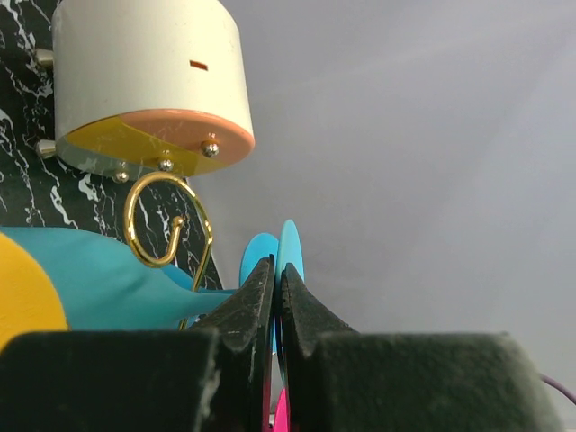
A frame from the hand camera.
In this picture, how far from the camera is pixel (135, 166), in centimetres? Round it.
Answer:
48 centimetres
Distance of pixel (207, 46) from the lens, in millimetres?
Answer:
398 millimetres
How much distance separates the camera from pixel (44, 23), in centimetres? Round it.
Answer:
48 centimetres
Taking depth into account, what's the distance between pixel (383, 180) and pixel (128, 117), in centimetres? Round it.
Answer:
45 centimetres
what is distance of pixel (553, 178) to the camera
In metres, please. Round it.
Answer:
0.54 metres
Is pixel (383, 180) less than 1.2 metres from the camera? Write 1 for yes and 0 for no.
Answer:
1
